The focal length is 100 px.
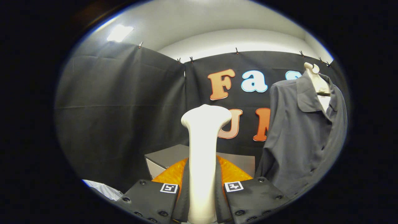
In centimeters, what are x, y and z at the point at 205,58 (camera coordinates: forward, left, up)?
(107.4, -4.1, 82.0)

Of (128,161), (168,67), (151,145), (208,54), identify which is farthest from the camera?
(208,54)

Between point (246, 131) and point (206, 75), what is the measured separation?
2.627 ft

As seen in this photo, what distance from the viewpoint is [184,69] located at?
1.167 meters

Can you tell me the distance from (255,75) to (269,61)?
0.261 meters

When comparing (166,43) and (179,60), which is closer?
(179,60)

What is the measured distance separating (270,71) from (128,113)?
4.096 feet

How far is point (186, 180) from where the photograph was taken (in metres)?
0.077

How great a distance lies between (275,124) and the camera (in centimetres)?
23.9

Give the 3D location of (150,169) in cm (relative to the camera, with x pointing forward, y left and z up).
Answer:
(45.0, 28.5, -34.3)

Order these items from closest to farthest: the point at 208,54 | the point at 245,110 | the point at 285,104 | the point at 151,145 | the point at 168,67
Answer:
the point at 285,104 < the point at 151,145 < the point at 245,110 < the point at 168,67 < the point at 208,54

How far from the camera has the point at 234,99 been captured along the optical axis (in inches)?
35.40

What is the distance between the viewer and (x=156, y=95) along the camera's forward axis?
2.640ft

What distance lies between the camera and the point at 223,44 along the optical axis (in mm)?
1100

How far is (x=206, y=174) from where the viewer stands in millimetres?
89

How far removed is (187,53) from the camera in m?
1.421

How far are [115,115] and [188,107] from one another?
794mm

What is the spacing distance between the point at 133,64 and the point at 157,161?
0.791 m

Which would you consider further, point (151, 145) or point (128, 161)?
point (151, 145)

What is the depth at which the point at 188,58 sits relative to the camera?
120.9 centimetres

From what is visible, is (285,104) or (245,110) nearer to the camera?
(285,104)

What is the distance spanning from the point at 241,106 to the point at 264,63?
1.891 feet

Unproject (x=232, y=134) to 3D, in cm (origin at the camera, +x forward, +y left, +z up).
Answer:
(90.1, -28.7, -19.7)
